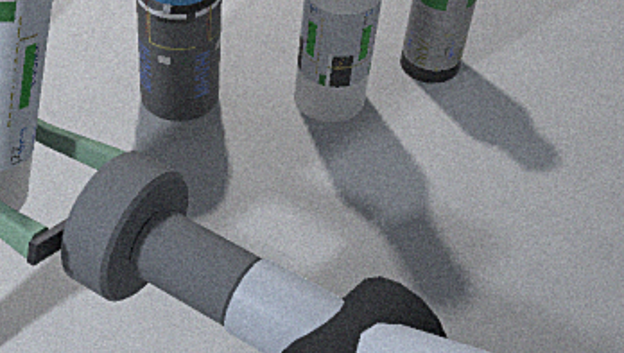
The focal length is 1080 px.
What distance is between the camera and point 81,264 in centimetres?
57.9

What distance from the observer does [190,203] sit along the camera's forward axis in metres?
0.854

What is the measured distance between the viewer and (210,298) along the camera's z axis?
570 millimetres

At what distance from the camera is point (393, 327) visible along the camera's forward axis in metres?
0.538

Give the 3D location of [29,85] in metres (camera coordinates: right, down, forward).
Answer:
(-0.161, -0.053, 0.608)

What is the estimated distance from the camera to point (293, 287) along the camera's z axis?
56.3 cm

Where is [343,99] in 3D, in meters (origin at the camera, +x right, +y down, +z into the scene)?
(0.025, -0.063, 0.911)

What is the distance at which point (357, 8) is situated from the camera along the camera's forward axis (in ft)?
2.759

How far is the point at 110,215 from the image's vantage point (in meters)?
0.568

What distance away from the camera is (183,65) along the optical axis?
86.1cm

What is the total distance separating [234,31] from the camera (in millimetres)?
998
